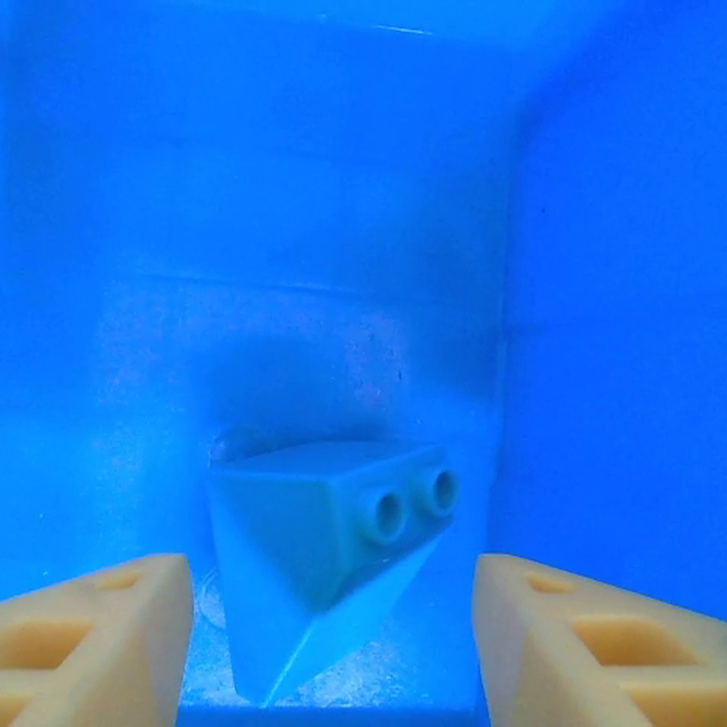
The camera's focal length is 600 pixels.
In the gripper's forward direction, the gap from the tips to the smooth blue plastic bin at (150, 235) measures 2.8in.
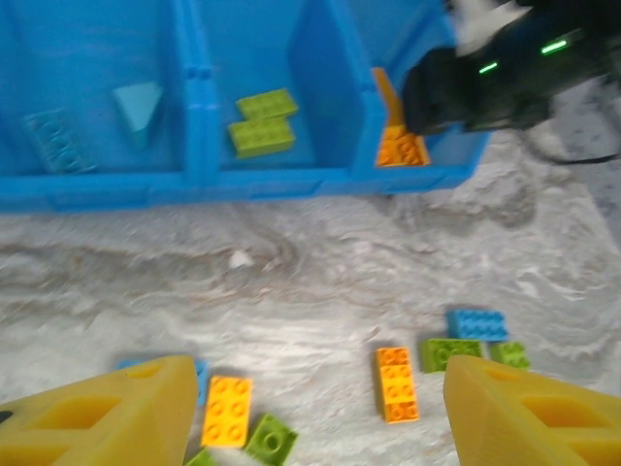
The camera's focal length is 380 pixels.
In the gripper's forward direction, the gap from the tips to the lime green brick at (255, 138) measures 12.7in.
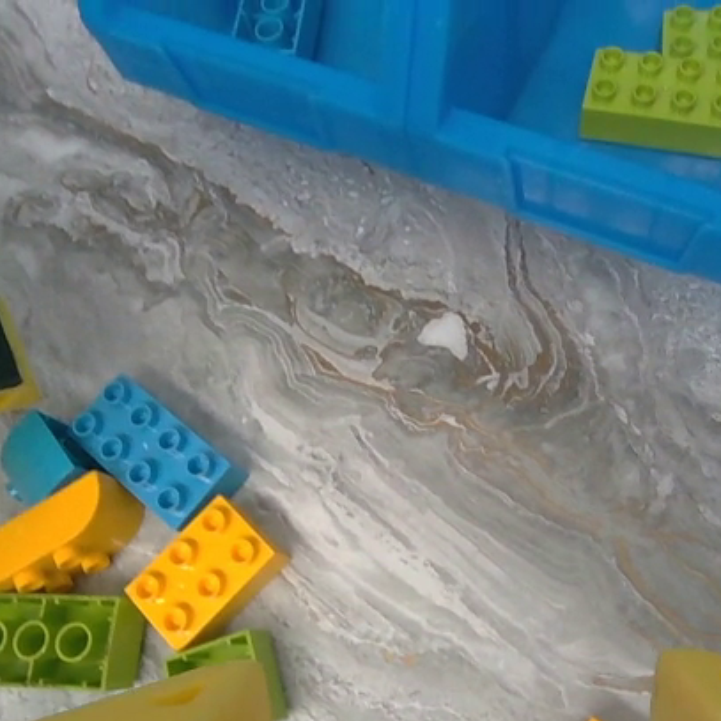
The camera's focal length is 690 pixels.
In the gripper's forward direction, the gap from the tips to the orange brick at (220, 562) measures 5.2in.
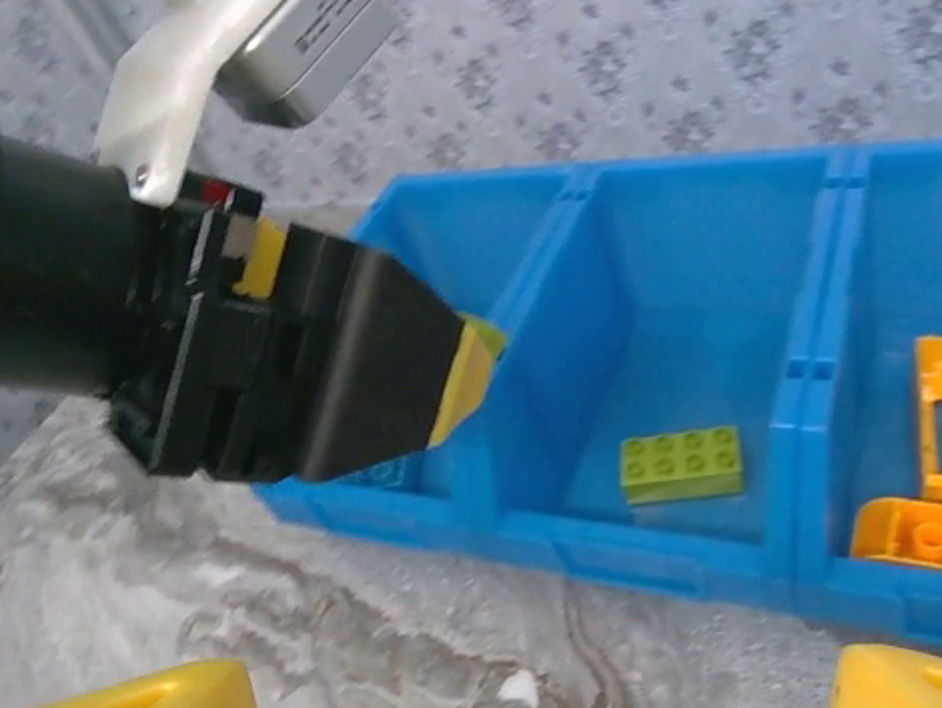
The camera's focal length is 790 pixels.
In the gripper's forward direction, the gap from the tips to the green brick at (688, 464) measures 11.4in.
